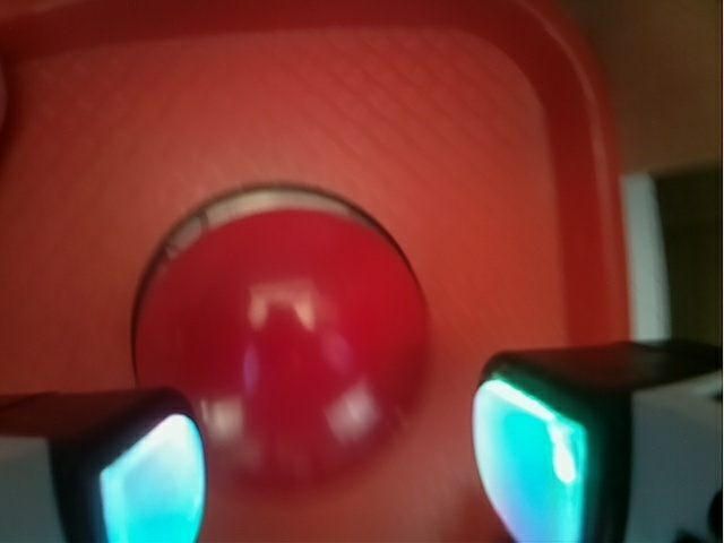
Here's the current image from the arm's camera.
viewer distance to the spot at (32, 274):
9.8cm.
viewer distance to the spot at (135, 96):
10.3cm.
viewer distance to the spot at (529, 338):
13.1cm.
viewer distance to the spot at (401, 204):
12.0cm.
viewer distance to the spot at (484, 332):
12.7cm.
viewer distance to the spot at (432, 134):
12.3cm.
